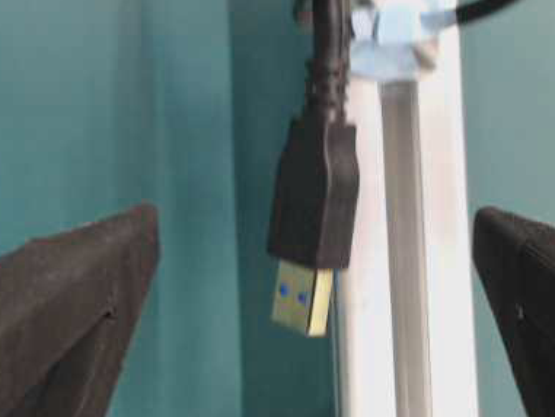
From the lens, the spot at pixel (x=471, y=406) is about 20.3 cm away.
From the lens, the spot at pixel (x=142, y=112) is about 22.8 cm away.
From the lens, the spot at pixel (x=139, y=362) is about 22.5 cm away.
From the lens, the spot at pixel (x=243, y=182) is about 22.9 cm away.
